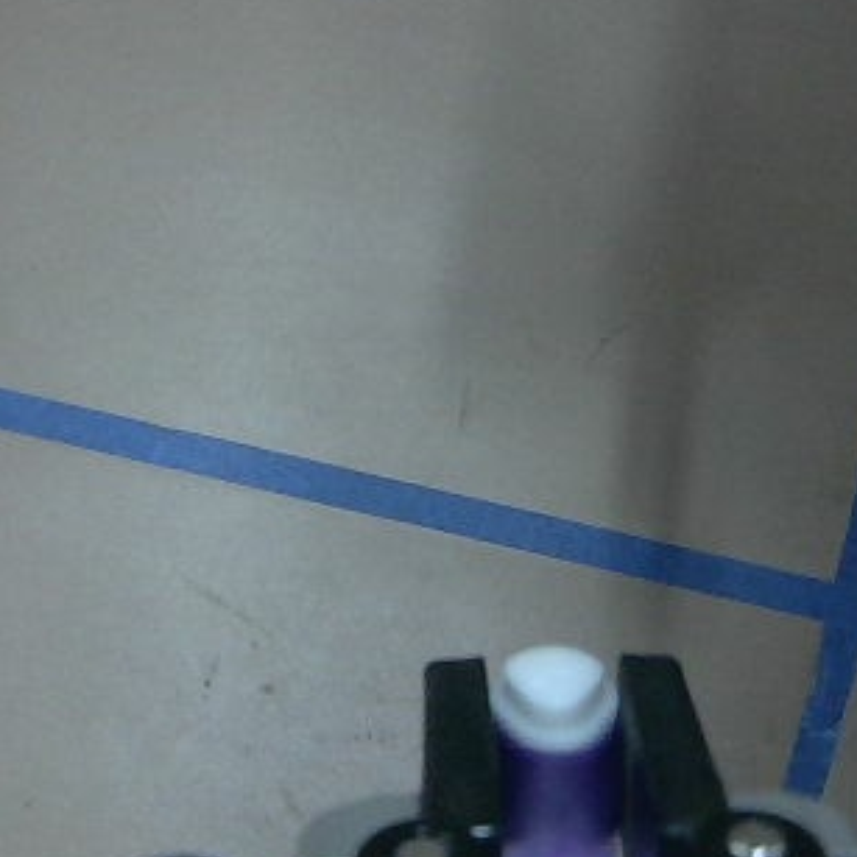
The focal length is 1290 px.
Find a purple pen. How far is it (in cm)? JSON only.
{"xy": [551, 696], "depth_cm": 14.6}
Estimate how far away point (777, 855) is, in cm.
11.2
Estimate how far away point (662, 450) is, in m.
0.309
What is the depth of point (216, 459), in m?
0.316
